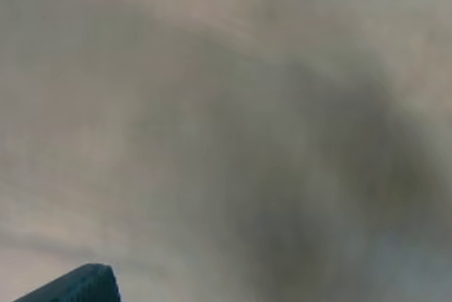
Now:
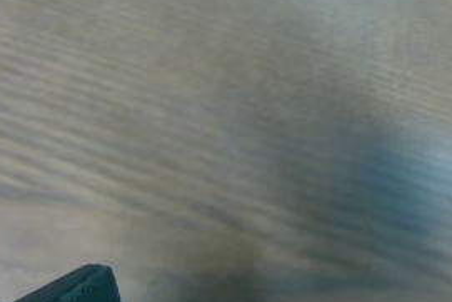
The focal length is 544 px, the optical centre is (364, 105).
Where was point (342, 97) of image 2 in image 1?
[352, 206]
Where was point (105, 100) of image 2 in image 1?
[187, 203]
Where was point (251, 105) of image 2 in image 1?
[286, 210]
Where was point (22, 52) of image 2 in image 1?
[132, 164]
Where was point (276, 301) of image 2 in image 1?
out of view
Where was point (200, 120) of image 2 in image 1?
[251, 221]
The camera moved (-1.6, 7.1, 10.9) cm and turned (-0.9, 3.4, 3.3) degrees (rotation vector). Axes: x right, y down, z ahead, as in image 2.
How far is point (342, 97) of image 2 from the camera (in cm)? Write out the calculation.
Same point in image 1: (352, 206)
Lens distortion: small
Corrected for the turn = (352, 206) rotated by (0.9, -3.4, -3.3) degrees = (325, 199)
Parallax in y = 199 - 97 = 102 px
Pixels from centre = 199 - 105 = 94 px
Depth = (focal length * move down - pixels from centre * move ahead) / parallax = (544 * 7.1 - 94 * 10.9) / 102 = (3862.4 - 1024.6) / 102 = 2837.8 / 102 = 27.8 cm
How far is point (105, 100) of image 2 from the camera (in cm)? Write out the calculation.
Same point in image 1: (187, 203)
Lens distortion: small
Corrected for the turn = (187, 203) rotated by (0.9, -3.4, -3.3) degrees = (157, 207)
Parallax in y = 207 - 100 = 107 px
Pixels from centre = 207 - 105 = 102 px
Depth = (focal length * move down - pixels from centre * move ahead) / parallax = (544 * 7.1 - 102 * 10.9) / 107 = (3862.4 - 1111.8) / 107 = 2750.6 / 107 = 25.7 cm
